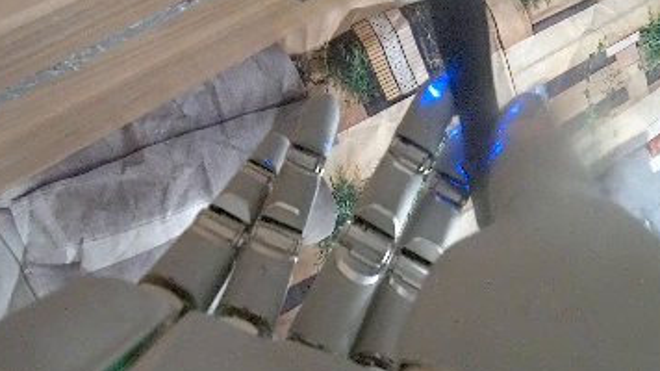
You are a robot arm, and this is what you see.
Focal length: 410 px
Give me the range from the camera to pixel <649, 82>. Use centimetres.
About 90.2 centimetres.

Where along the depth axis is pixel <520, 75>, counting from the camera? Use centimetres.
About 76.1 centimetres.

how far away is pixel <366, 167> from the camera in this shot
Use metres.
About 0.651 metres.

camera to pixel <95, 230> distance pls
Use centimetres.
About 54.5 centimetres.

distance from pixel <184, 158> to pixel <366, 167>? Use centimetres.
About 26.8 centimetres.

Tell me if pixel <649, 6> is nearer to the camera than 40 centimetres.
Nope.

